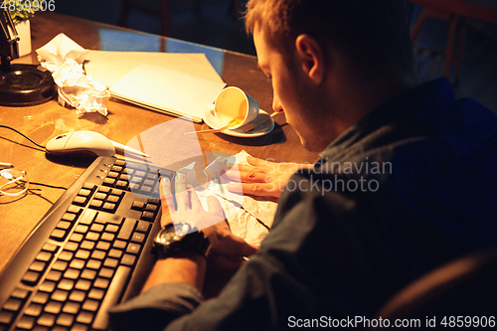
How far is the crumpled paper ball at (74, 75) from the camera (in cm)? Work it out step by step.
Edges: (59, 33), (105, 116)
True span ≈ 27.3 cm
Span in the image = √((105 − 59)² + (116 − 33)²) = 95 px
Focal length ≈ 350 px
Distance from the camera = focal length × true span ÷ span in the image = 350 × 27.3 ÷ 95 = 100.6 cm
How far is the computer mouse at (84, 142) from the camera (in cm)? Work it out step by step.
Edges: (46, 144), (114, 147)
True span ≈ 15.4 cm
Span in the image = √((114 − 46)² + (147 − 144)²) = 68 px
Distance from the camera = focal length × true span ÷ span in the image = 350 × 15.4 ÷ 68 = 79.3 cm
